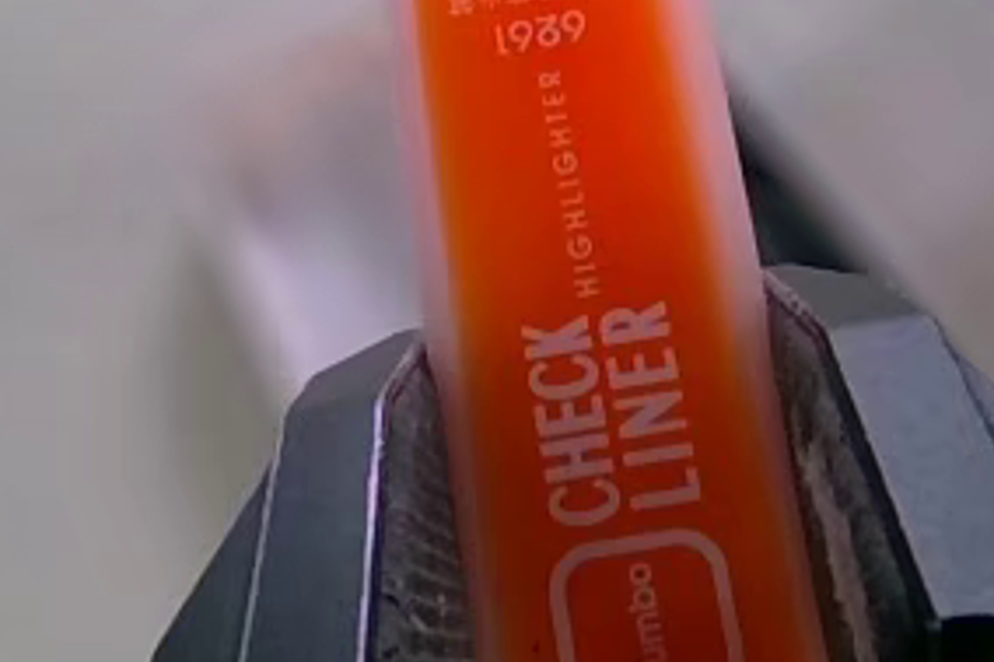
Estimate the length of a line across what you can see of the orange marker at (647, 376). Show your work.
Real size ≈ 2.3 cm
Edges: (445, 417), (768, 353)
Size in pixels = √((768 - 445)² + (417 - 353)²) = 329 px
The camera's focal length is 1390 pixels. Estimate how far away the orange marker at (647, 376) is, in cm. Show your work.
Depth = focal length × real size / size in pixels = 1390 × 2.3 / 329 = 9.7 cm
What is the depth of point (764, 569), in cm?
9.0
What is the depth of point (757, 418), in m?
0.093
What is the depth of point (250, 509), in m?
0.079
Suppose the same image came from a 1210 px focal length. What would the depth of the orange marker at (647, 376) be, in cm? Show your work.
Depth = focal length × real size / size in pixels = 1210 × 2.3 / 329 = 8.5 cm
